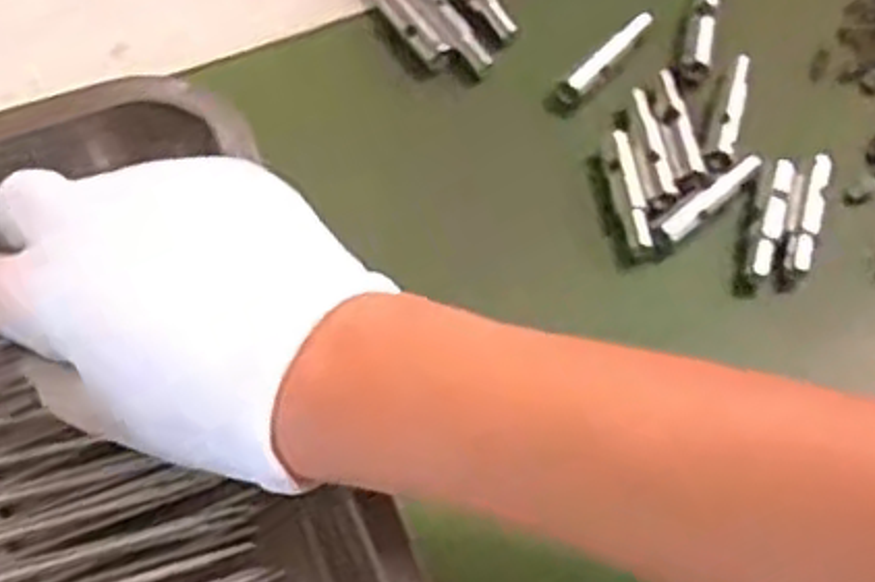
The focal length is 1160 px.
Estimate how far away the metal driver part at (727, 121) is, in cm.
44.1
